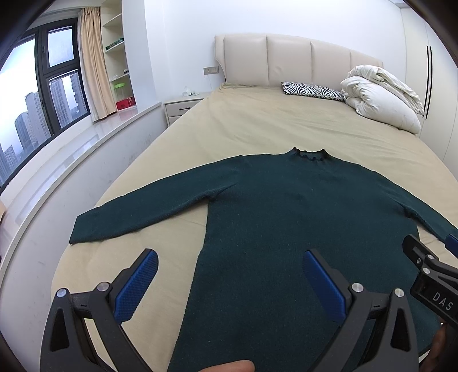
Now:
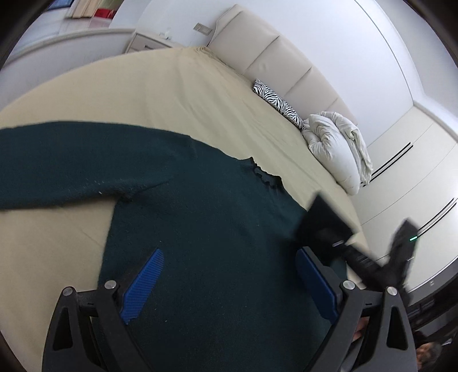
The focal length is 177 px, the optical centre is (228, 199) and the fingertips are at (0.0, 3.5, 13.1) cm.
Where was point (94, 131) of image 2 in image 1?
[180, 177]
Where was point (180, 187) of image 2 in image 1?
[243, 184]
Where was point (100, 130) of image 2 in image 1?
[183, 175]
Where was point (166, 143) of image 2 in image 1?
[227, 166]
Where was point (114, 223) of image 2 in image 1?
[209, 213]
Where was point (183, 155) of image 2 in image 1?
[242, 168]
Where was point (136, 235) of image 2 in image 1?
[222, 213]
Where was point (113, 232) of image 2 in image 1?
[209, 217]
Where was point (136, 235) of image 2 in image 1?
[223, 213]
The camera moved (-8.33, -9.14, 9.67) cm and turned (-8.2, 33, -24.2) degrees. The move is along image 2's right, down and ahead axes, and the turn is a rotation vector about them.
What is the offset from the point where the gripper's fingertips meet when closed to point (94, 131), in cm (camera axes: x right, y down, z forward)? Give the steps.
In image 1: (180, 177)
Lens distortion: too large to triangulate
Depth ≈ 18.0 cm
Right of the camera ≈ -18.5 cm
Down from the camera ≈ -9.3 cm
Offset = (right, down, depth) − fingertips = (-18.5, -9.3, 18.0) − (0.0, 3.5, 13.1) = (-18.5, -12.8, 4.9) cm
Is that point where the fingertips would close? no
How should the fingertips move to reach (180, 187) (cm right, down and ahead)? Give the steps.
In image 1: (243, 184)
Lens distortion: small
Corrected for the turn = (243, 184) rotated by (8.2, -33, 24.2) degrees = (148, 140)
Disparity in y = 140 − 187 = -47 px
Pixels from centre = 140 − 199 = -59 px
Depth = (focal length × move down − pixels from centre × move ahead) / disparity = (177 × (-9.14) − (-59) × 9.67) / (-47) = (-1617.78 − (-570.53)) / (-47) = -1047.25 / (-47) = 22.3 cm
Right of the camera ≈ -6.2 cm
Down from the camera ≈ -1.5 cm
Offset = (right, down, depth) − fingertips = (-6.2, -1.5, 22.3) − (0.0, 3.5, 13.1) = (-6.2, -5.0, 9.2) cm
Is that point where the fingertips would close? no
